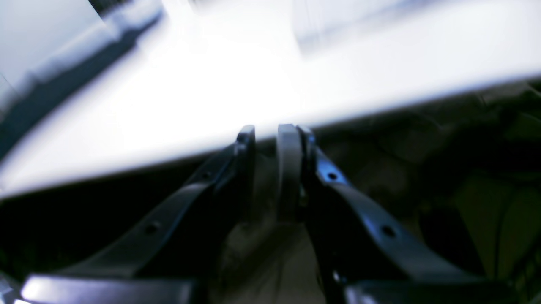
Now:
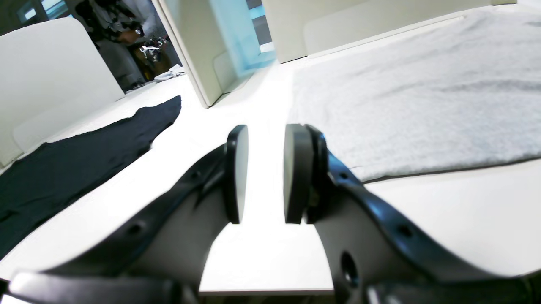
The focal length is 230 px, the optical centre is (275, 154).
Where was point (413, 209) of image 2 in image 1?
[438, 30]
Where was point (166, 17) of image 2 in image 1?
out of view
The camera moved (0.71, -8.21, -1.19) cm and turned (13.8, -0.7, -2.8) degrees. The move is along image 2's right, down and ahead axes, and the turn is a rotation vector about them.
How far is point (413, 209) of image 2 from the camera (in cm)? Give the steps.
In image 1: (438, 30)
Lens distortion: small
With the camera's turn undone = (438, 30) rotated by (-13.8, 0.7, 2.8) degrees = (432, 101)
Parallax in y = 101 − 209 = -108 px
Pixels from centre = 101 − 154 = -53 px
Depth = (focal length × move down − pixels from centre × move ahead) ÷ parallax = (230 × (-8.21) − (-53) × (-1.19)) ÷ (-108) = (-1888.3 − 63.07) ÷ (-108) = -1951.37 ÷ (-108) = 18.1 cm
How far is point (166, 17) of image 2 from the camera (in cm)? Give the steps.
In image 1: out of view, so can't triangulate
Estimated depth ≈ 42.1 cm
